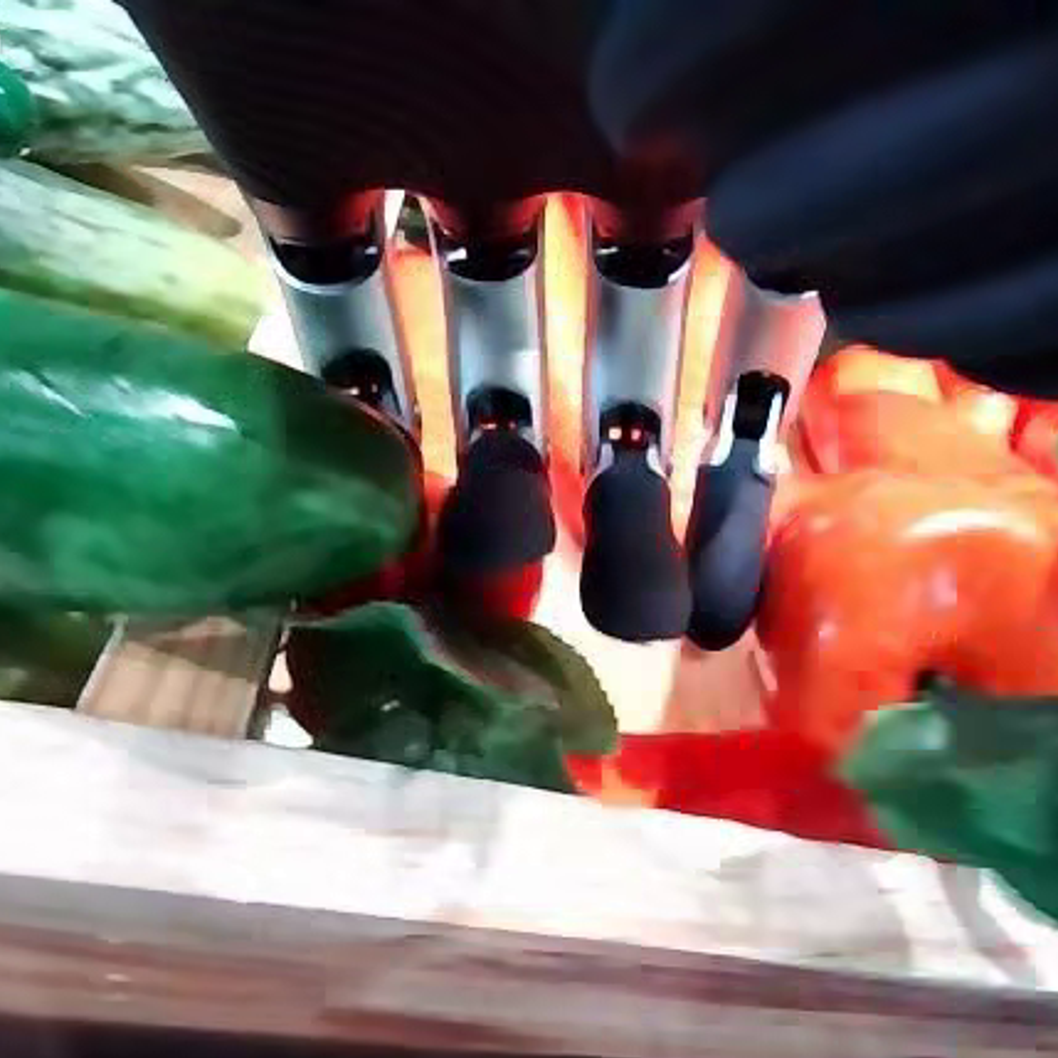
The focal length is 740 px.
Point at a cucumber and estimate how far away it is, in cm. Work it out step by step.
Location: (1, 445)
Edge pixels: (60, 608), (107, 315)
Apparent span = sqrt((107 - 60)^2 + (608 - 315)^2) = 297 px
Physical span ≈ 3.3 cm
Depth = focal length * physical span / apparent span = 740 * 3.3 / 297 = 8.2 cm
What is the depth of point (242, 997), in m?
0.09
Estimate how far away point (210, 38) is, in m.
0.06
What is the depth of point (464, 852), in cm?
8.7
